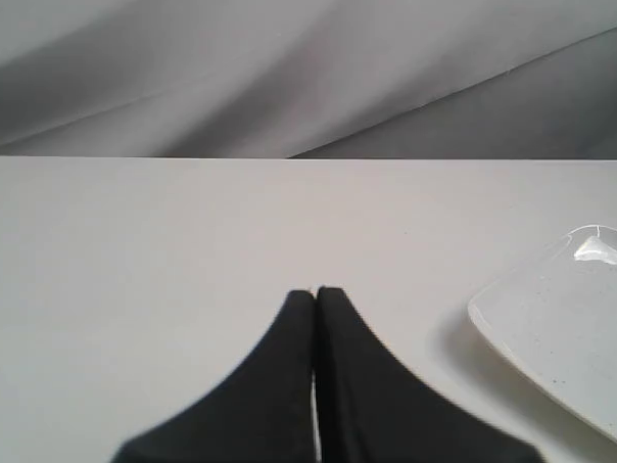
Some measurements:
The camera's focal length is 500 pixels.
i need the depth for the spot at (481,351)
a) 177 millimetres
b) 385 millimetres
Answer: b
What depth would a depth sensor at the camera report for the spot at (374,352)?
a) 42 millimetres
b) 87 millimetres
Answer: b
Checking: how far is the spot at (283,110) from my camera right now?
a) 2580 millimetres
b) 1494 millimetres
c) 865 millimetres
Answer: c
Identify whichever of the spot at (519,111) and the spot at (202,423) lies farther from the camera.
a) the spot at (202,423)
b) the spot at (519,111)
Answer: b
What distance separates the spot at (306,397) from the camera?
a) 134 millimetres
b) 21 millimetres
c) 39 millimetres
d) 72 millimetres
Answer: d
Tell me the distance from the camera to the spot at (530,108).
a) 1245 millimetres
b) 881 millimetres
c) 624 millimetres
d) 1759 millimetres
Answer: b
